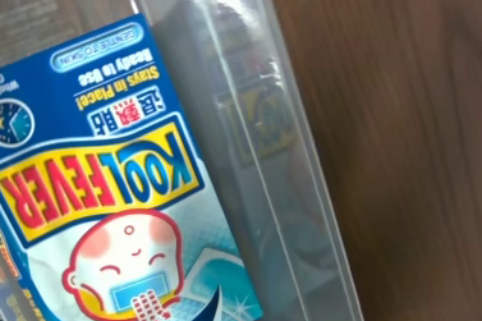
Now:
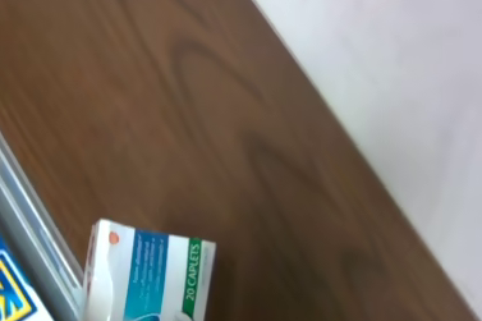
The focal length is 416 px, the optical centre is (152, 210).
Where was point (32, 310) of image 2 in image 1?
[199, 185]
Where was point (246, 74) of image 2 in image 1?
out of view
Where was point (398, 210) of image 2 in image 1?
out of view
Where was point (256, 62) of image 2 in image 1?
out of view
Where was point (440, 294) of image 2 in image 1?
out of view
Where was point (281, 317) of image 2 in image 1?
[425, 234]
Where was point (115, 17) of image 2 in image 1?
out of view
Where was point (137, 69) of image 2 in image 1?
out of view
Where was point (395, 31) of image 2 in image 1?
out of view
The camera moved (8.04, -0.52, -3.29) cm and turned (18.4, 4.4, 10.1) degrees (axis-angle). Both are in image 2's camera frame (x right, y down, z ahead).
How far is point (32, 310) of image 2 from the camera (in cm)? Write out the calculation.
Match in image 1: (199, 185)
Lens distortion: small
Without the rotation = (199, 185) rotated by (-18.4, -4.4, -10.1) degrees = (174, 315)
Disparity in x = 174 − 32 = 142 px
Pixels from centre = 174 − 152 = 22 px
Depth = (focal length × move right − pixels from centre × move ahead) / disparity = (416 × 8.04 − 22 × (-3.29)) / 142 = (3344.64 − (-72.38)) / 142 = 3417.02 / 142 = 24.1 cm
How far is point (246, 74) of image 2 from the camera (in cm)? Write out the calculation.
Match in image 1: out of view, so can't triangulate
Depth by eye ≈ 37.5 cm
